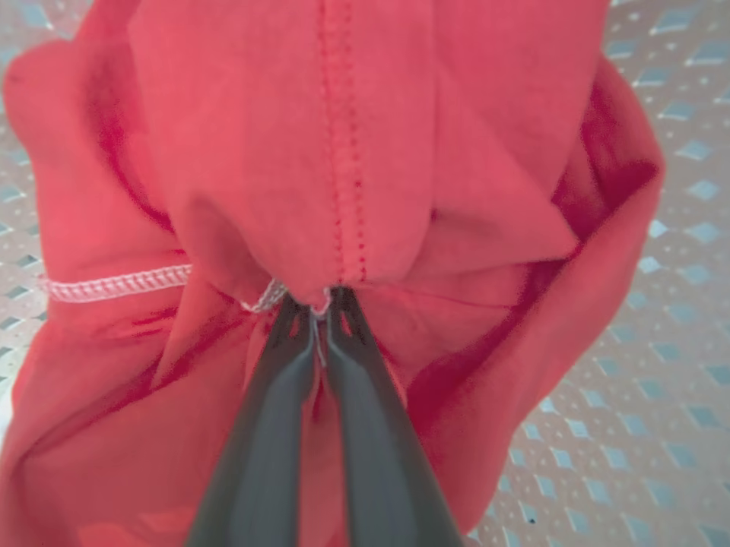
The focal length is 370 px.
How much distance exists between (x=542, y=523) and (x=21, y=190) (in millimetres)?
208

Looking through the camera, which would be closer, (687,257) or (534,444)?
(687,257)

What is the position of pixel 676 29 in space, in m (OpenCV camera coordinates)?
(0.067, -0.053, 0.080)

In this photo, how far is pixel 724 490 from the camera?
8.9 cm

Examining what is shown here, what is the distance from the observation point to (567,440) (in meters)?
0.13

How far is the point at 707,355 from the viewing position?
9.9cm

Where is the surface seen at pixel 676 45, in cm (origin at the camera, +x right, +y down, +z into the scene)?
(7.0, -5.1, 8.3)

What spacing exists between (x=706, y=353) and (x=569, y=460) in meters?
0.05

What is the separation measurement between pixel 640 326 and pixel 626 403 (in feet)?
0.08

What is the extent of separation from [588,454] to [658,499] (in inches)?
0.85

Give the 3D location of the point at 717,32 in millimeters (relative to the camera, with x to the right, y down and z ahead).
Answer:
(72, -49, 75)

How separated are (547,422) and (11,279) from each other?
20.0cm

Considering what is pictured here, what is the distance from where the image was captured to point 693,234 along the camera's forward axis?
0.340 ft

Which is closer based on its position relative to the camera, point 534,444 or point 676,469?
point 676,469

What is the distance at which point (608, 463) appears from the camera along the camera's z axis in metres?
0.12

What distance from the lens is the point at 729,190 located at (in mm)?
93

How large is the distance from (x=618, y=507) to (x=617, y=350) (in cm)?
4.4

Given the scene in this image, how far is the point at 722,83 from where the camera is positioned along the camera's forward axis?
0.271 feet

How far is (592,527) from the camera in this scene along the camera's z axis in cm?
11.3

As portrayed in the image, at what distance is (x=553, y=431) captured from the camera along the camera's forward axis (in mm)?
133
